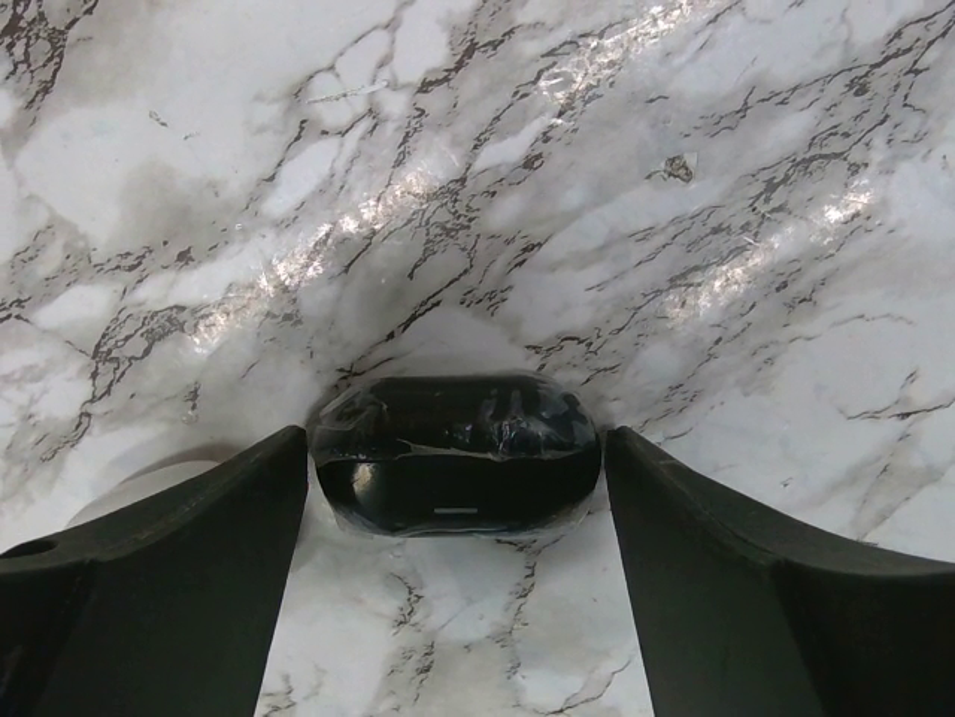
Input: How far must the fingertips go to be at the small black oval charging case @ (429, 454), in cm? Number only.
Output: 2.3
